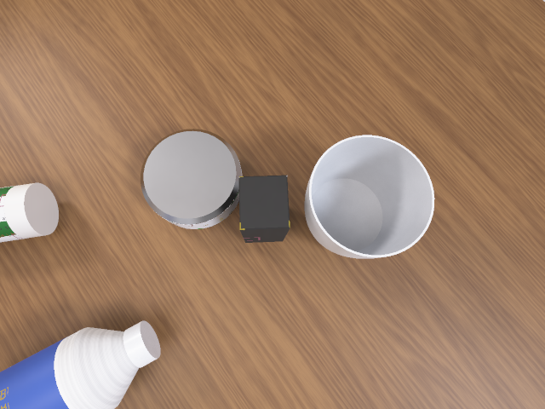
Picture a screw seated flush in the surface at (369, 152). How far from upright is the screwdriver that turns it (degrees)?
87°
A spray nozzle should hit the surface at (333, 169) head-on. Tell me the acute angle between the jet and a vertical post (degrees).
81°
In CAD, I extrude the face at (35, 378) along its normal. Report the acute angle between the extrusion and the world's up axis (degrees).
26°
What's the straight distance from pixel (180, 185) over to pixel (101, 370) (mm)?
143 mm
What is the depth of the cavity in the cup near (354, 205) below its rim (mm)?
74 mm
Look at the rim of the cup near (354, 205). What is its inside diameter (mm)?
85 mm
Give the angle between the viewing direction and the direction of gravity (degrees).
13°
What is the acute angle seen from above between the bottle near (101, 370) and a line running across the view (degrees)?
28°
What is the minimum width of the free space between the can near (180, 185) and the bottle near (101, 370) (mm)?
79 mm
